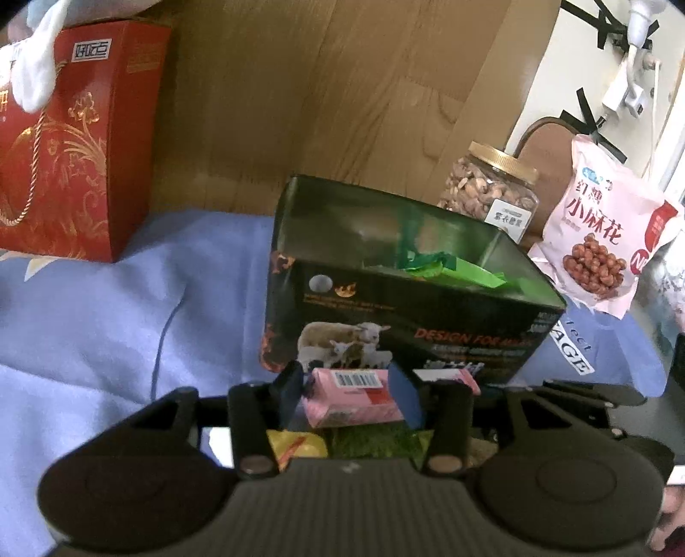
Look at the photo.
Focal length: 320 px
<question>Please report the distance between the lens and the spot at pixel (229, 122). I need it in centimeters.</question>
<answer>27.8 cm</answer>
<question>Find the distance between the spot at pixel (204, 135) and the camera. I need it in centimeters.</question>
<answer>27.9 cm</answer>
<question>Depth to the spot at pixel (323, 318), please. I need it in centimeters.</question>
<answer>16.3 cm</answer>
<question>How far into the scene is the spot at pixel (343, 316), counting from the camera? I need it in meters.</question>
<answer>0.164 m</answer>
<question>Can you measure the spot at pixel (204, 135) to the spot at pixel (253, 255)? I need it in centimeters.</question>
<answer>15.0 cm</answer>
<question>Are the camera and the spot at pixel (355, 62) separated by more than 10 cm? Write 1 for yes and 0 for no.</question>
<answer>1</answer>
